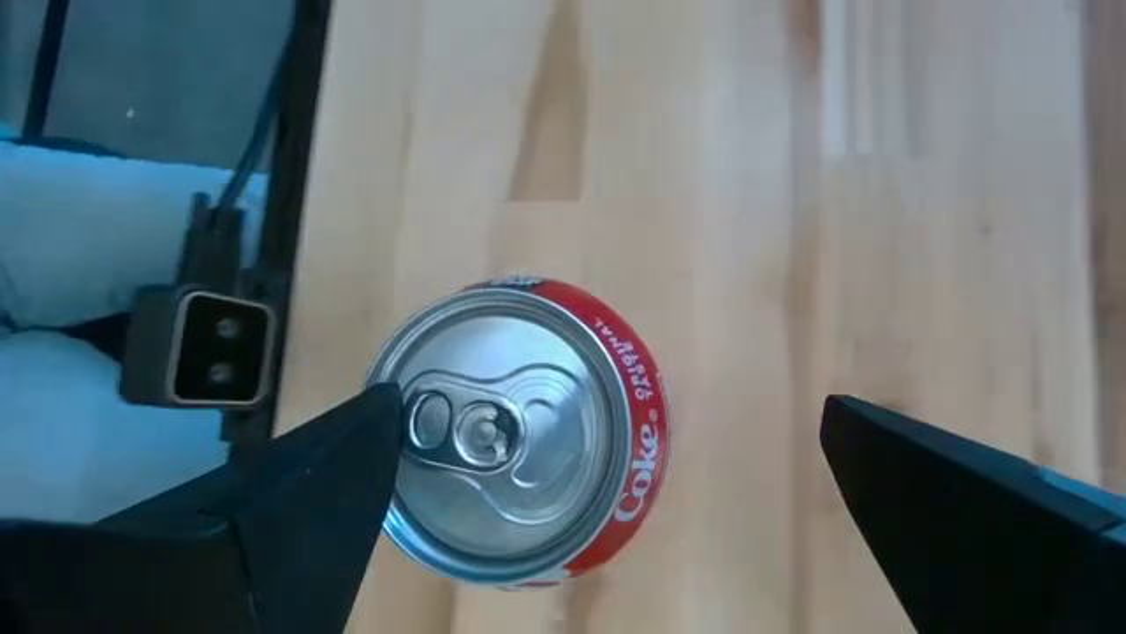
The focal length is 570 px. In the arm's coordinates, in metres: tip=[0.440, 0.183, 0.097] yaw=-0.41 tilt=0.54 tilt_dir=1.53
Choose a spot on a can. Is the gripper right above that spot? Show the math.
Can: at (521, 367)
Going straight down, the gripper lands at: (627, 415)
Gap right in the image ≈ -0.019 m
Gap up in the image ≈ 0.009 m
Image right, in the arm's axes = (cos(yaw), sin(yaw)) = (cos(-0.41), sin(-0.41)) = (0.917, -0.399)
Image up, in the arm's axes = (-sin(yaw), cos(yaw)) = (0.399, 0.917)
Move = gap right × image right + gap up × image up = -0.019 × (0.917, -0.399) + 0.009 × (0.399, 0.917) = (-0.014, 0.016) m
New position = tip + move = (0.440, 0.183) + (-0.014, 0.016) = (0.426, 0.199) m
Length of the move = √((-0.014)² + 0.016²) = 0.021 m
Lined up (within 0.02 m)? 0.021 ≥ 0.02, so no
